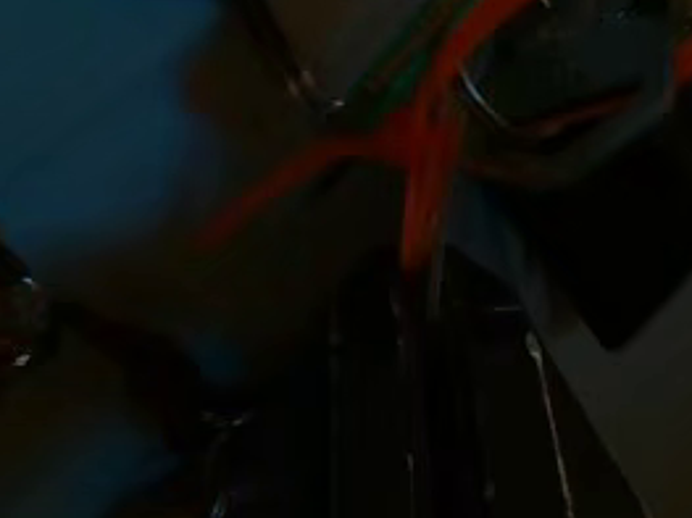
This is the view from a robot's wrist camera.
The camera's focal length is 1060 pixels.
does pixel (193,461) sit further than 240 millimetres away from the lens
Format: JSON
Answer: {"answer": false}
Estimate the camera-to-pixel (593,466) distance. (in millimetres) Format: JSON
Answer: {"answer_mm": 79}
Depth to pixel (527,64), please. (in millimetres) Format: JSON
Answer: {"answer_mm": 101}
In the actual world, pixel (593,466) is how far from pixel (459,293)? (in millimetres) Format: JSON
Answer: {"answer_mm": 20}
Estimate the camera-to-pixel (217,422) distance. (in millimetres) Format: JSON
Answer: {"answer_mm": 155}
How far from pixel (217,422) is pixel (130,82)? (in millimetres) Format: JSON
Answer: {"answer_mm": 62}
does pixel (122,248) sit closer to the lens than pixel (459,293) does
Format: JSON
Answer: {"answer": false}
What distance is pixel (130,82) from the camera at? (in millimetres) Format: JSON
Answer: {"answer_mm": 109}
